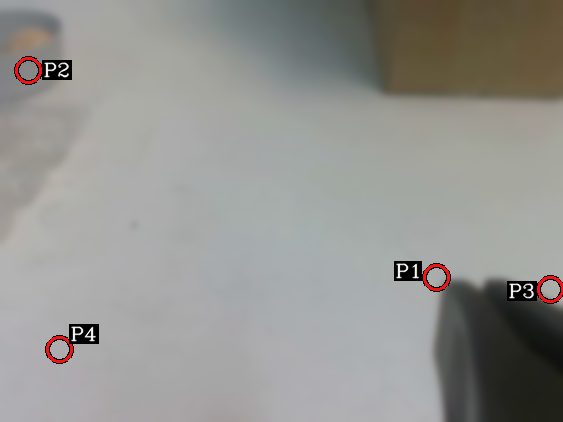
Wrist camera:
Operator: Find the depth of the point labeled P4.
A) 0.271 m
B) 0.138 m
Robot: A
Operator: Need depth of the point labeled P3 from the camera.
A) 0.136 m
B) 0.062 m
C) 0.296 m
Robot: C
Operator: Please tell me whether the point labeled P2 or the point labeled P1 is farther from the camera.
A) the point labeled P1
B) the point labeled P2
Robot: B
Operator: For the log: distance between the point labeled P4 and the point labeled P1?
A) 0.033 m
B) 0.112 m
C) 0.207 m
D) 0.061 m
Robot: C
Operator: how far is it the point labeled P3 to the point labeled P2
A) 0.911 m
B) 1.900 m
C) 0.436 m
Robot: C
